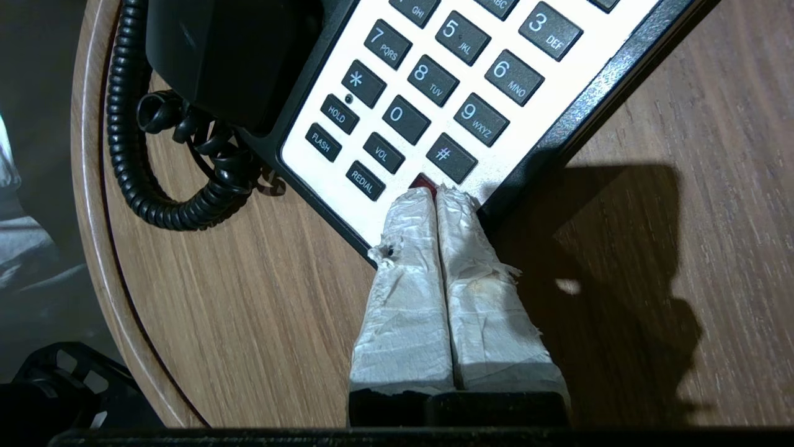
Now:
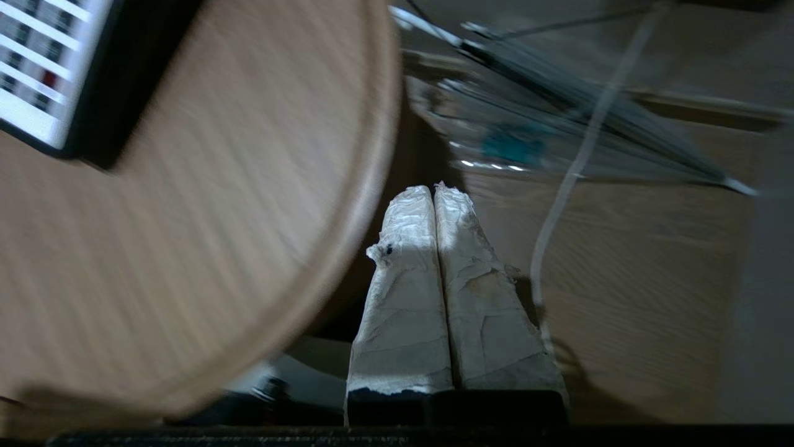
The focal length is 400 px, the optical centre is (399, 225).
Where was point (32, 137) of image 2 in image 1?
[356, 246]
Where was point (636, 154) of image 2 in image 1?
out of view
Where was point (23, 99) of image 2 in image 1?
[356, 191]
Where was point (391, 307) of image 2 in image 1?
on the gripper
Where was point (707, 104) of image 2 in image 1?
out of view
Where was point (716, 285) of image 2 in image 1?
out of view
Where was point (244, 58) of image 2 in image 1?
[696, 177]
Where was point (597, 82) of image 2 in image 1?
out of view
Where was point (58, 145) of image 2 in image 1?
hidden
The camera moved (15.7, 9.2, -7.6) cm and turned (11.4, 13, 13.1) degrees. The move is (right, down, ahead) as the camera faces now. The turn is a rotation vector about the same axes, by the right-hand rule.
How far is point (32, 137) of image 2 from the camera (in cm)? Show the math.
Same point in image 1: (356, 246)
Lens distortion: small
With the camera's turn undone = (356, 246) rotated by (-11.4, -13, -13.1) degrees = (274, 352)
Shift in x = 274 - 32 = 242 px
Pixels from centre = 274 - 399 = -125 px
Depth = (focal length · move right - pixels from centre · move ahead) / shift = (400 · 15.7 - (-125) · (-7.6)) / 242 = (6280 - 950) / 242 = 5330 / 242 = 22.0 cm
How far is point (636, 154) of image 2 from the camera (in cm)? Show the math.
Same point in image 1: out of view, so can't triangulate
Depth by eye ≈ 68.3 cm
